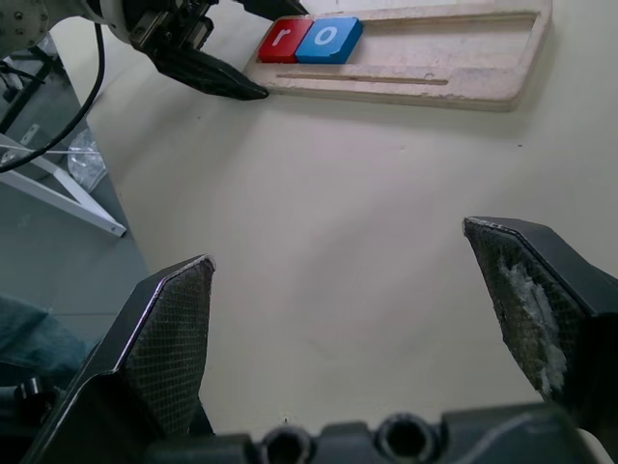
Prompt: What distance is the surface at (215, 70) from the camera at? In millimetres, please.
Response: 233 millimetres

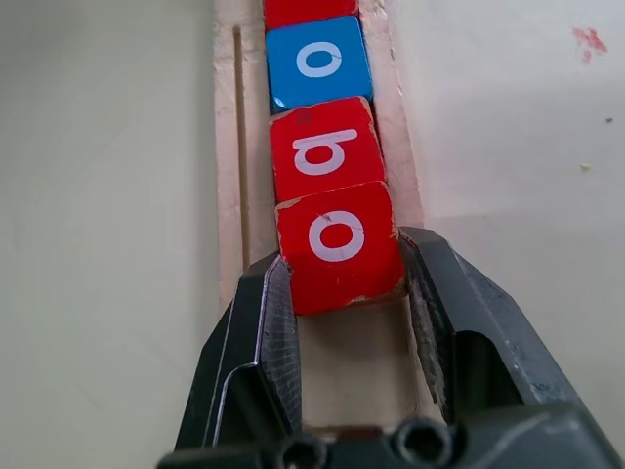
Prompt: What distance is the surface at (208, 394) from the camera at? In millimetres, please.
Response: 60 millimetres

